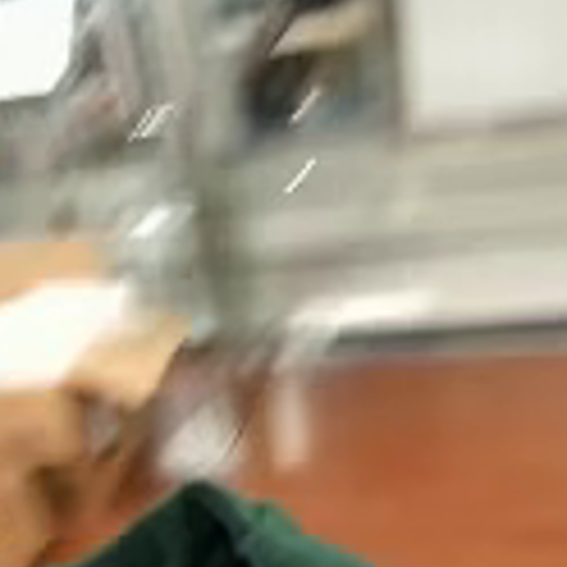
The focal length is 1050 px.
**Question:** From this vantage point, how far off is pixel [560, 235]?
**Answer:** 295.3 cm.

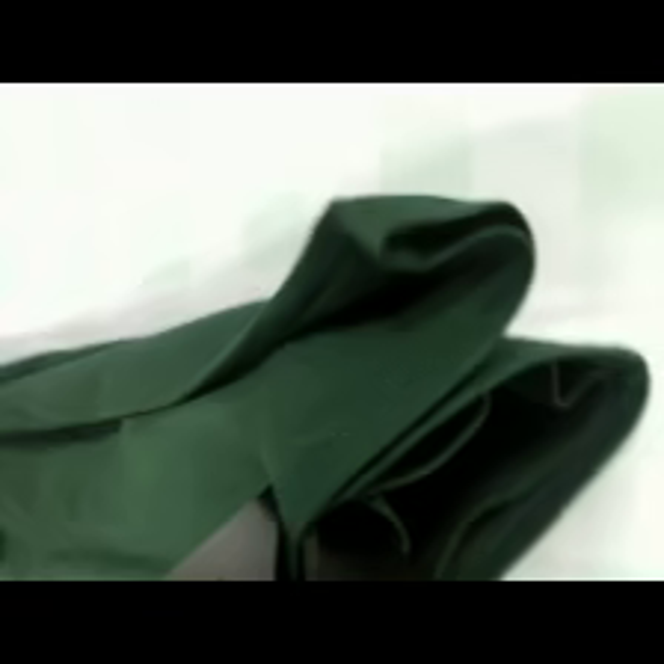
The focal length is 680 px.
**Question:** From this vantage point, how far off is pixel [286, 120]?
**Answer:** 31.1 cm.

